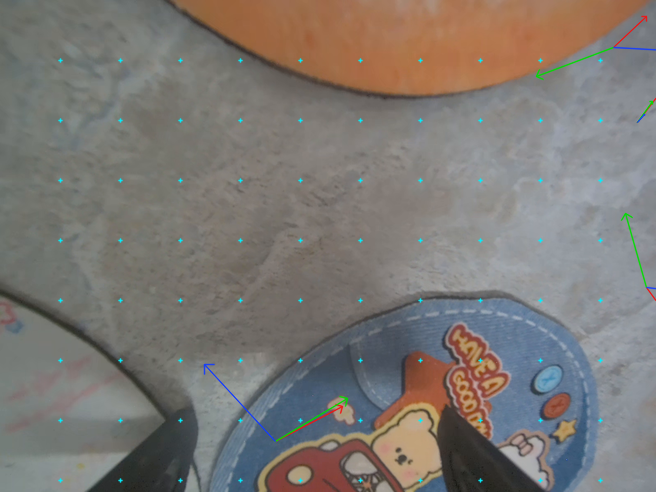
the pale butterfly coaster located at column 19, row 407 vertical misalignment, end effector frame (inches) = up by 0.6
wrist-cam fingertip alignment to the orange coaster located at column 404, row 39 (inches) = right by 0.8, up by 4.0
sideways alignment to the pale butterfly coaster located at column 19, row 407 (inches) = left by 3.5
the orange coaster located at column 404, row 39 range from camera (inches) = 2.8
